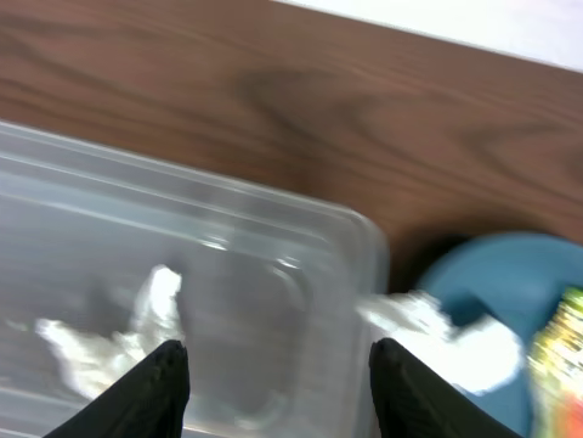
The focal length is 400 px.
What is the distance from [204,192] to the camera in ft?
0.94

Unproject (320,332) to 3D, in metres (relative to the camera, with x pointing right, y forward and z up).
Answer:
(0.019, 0.269, -0.077)

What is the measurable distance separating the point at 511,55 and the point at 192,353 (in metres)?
0.39

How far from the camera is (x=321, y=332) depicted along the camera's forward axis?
0.882 feet

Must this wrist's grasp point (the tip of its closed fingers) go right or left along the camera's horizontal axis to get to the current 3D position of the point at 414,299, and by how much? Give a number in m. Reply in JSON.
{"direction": "right", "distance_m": 0.075}

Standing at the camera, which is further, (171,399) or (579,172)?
(579,172)

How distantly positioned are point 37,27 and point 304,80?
0.743ft

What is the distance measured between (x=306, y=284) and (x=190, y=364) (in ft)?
0.31

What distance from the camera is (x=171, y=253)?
0.27m

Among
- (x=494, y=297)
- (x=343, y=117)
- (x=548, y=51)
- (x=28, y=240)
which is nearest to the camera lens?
(x=28, y=240)

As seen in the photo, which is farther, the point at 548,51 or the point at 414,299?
the point at 548,51

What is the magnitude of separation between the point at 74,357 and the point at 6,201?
12.7cm

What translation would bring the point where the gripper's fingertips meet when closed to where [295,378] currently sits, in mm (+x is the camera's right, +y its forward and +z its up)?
(7, 162, -71)

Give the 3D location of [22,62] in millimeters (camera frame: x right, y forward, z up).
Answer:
(-215, 305, 125)

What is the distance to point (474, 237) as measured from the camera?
313 mm

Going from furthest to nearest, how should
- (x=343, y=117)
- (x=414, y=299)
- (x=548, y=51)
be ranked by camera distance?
(x=548, y=51), (x=343, y=117), (x=414, y=299)

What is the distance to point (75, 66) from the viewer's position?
31.0 centimetres

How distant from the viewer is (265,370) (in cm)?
25.6

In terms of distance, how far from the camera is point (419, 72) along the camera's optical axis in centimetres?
35.7

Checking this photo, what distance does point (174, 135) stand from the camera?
30.3cm

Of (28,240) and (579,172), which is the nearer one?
(28,240)

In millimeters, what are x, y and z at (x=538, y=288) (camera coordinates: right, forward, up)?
(173, 282, -49)

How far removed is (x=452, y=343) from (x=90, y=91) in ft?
1.04

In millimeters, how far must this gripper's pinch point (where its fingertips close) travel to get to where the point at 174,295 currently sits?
181

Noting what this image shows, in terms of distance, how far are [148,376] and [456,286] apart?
0.25 metres

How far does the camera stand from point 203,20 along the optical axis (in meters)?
0.34

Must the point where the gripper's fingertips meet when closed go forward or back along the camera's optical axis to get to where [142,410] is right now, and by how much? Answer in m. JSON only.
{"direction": "back", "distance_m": 0.030}
